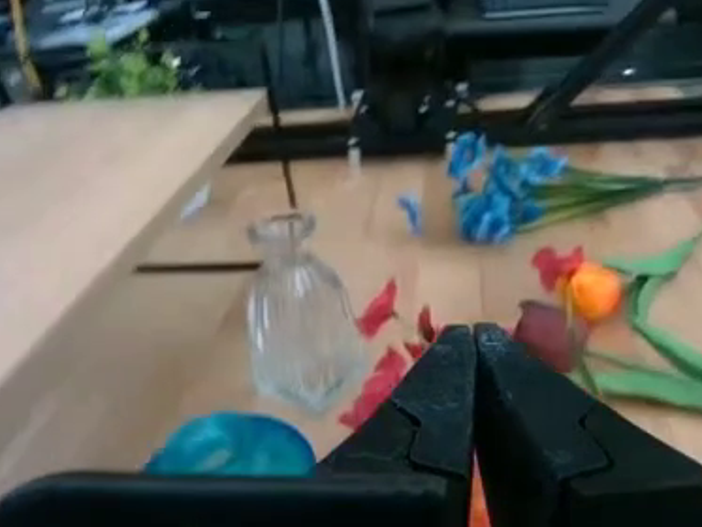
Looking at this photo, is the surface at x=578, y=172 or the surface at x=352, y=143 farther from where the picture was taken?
the surface at x=352, y=143
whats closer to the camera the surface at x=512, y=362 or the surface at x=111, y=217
the surface at x=512, y=362
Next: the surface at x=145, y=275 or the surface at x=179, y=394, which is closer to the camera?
the surface at x=179, y=394
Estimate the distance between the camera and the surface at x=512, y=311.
approx. 42.2 cm
